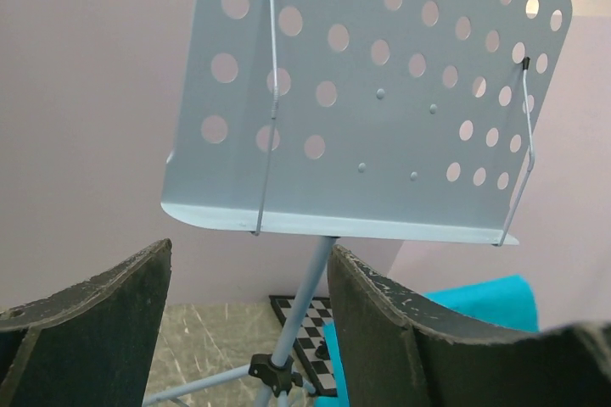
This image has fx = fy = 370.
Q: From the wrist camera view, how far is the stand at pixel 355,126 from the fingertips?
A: 20.2cm
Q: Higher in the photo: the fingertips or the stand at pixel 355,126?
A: the stand at pixel 355,126
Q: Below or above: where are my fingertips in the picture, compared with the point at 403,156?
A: below
